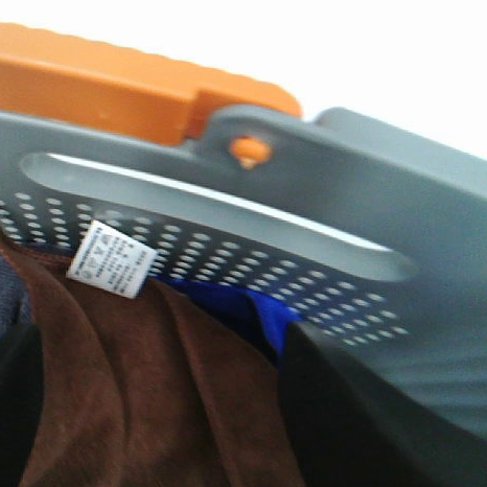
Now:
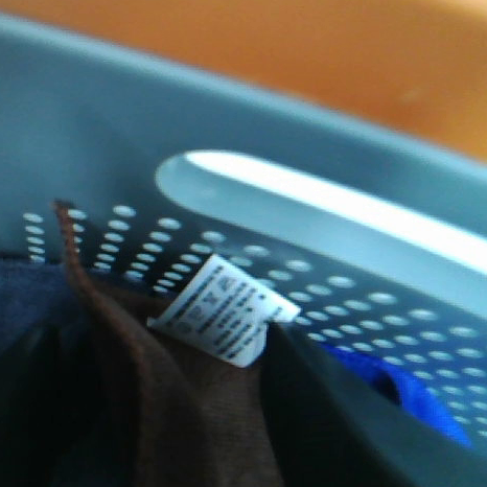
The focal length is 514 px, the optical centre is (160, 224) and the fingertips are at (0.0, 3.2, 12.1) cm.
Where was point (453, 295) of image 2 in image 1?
[227, 226]
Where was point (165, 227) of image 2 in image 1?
[53, 204]
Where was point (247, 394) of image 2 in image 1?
[135, 316]
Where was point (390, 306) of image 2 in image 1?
[211, 242]
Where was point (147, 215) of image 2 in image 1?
[38, 197]
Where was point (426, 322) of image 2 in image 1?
[238, 250]
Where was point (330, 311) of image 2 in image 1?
[190, 253]
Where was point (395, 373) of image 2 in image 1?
[254, 296]
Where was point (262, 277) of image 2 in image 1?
[134, 233]
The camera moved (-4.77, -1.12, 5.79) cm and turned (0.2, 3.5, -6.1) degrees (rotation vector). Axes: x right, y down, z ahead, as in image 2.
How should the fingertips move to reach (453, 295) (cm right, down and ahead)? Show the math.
Match in image 1: (227, 226)
Lens distortion: small
With the camera's turn undone = (227, 226) rotated by (-0.2, -3.5, 6.1) degrees = (195, 233)
Disparity in x = 195 − 453 = -258 px
Pixels from centre = 195 − 160 = 35 px
Depth = (focal length × move right − pixels from centre × move ahead) ÷ disparity = (514 × (-4.77) − 35 × 5.79) ÷ (-258) = (-2451.78 − 202.65) ÷ (-258) = -2654.43 ÷ (-258) = 10.3 cm
Right of the camera = (x − centre x) × depth ÷ focal length = (453 − 160) × 10.3 ÷ 514 = 5.9 cm
Down from the camera = (y − centre y) × depth ÷ focal length = (295 − 224) × 10.3 ÷ 514 = 1.4 cm
Offset = (right, down, depth) − fingertips = (5.9, 1.4, 10.3) − (0.0, 3.2, 12.1) = (5.9, -1.8, -1.8) cm
Between the fingers? no
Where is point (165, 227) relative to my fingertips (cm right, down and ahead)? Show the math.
Match in image 1: (53, 204)
Lens distortion: small
With the camera's turn undone = (53, 204) rotated by (-0.2, -3.5, 6.1) degrees = (23, 192)
Disparity in x = 23 − 165 = -142 px
Pixels from centre = 23 − 160 = -137 px
Depth = (focal length × move right − pixels from centre × move ahead) ÷ disparity = (514 × (-4.77) − (-137) × 5.79) ÷ (-142) = (-2451.78 − (-793.23)) ÷ (-142) = -1658.55 ÷ (-142) = 11.7 cm
Right of the camera = (x − centre x) × depth ÷ focal length = (165 − 160) × 11.7 ÷ 514 = 0.1 cm
Down from the camera = (y − centre y) × depth ÷ focal length = (227 − 224) × 11.7 ÷ 514 = 0.1 cm
Offset = (right, down, depth) − fingertips = (0.1, 0.1, 11.7) − (0.0, 3.2, 12.1) = (0.1, -3.1, -0.4) cm
Between the fingers? no
